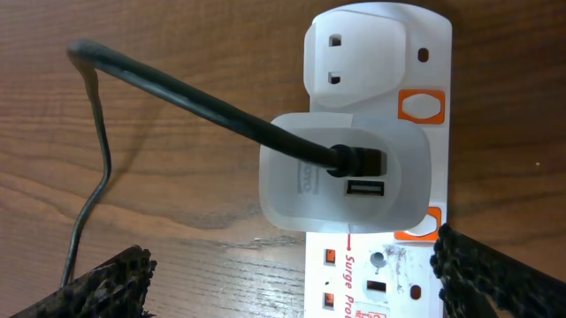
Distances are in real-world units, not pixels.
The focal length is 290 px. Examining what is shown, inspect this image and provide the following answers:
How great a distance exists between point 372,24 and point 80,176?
245 mm

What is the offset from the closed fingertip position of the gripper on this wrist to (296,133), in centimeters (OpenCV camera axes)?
(0.7, -4.4, 2.1)

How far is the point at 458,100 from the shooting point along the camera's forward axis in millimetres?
147

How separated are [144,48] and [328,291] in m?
0.208

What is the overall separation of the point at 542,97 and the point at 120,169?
0.874ft

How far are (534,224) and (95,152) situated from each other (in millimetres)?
290

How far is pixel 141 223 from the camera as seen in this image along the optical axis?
215 millimetres

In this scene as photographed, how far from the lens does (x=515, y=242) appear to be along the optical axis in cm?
13.9

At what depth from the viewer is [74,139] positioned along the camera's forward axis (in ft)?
0.783

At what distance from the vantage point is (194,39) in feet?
0.656

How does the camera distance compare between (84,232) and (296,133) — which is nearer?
(296,133)

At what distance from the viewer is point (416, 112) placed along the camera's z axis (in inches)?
5.13

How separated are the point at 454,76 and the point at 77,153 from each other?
0.910 ft

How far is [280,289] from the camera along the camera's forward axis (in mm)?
178

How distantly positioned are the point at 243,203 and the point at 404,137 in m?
0.114

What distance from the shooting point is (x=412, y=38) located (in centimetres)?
12.9

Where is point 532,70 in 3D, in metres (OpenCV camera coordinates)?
(0.122, -0.042, 0.137)

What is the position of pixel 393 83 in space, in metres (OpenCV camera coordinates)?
(0.051, -0.034, 0.130)

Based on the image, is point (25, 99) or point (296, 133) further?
point (25, 99)

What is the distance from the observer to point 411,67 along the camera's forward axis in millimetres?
129

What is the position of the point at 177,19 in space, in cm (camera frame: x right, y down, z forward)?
(-7.4, -9.9, 20.5)

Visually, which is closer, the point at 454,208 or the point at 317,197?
the point at 317,197

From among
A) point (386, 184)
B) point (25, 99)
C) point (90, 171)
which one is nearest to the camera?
point (386, 184)

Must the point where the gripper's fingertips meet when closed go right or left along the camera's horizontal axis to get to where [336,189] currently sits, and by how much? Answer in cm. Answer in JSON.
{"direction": "right", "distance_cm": 2.2}

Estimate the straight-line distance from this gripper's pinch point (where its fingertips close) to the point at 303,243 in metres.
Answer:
0.082

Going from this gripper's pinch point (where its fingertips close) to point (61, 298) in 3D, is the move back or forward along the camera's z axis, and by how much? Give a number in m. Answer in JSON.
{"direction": "back", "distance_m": 0.031}

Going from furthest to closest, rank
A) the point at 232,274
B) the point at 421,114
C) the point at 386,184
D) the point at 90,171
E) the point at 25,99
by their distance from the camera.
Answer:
the point at 25,99 → the point at 90,171 → the point at 232,274 → the point at 421,114 → the point at 386,184
